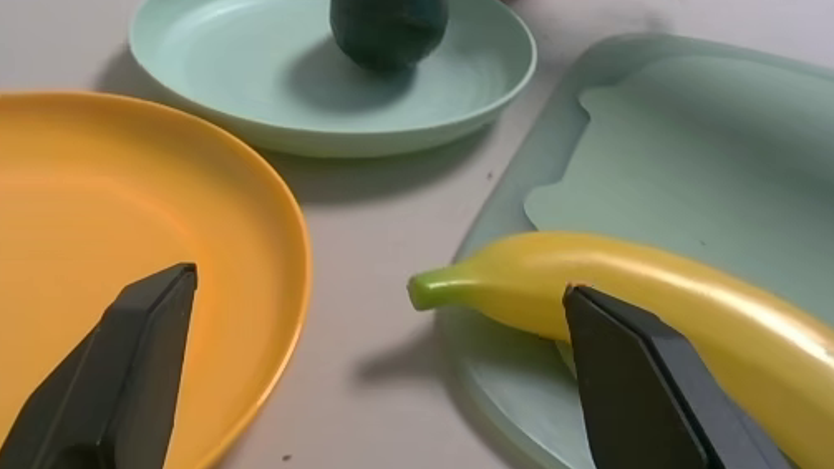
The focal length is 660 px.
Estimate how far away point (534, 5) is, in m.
0.412
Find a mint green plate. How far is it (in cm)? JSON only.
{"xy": [232, 37], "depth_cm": 34.1}
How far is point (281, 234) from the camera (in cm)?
21.5
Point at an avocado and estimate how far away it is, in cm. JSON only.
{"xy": [387, 2], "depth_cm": 29.3}
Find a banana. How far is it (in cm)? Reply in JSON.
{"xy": [785, 367], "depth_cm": 16.4}
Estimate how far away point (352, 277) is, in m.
0.228
